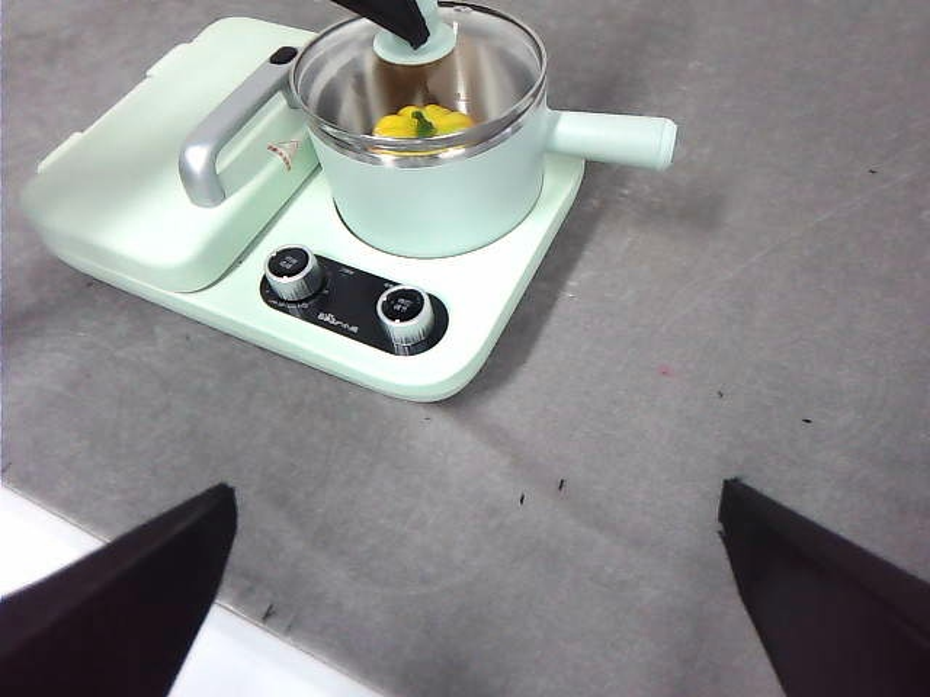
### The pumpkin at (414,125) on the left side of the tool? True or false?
true

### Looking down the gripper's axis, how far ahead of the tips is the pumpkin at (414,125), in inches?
14.2 inches

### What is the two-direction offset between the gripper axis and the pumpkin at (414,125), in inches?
left: 1.6 inches; up: 2.0 inches

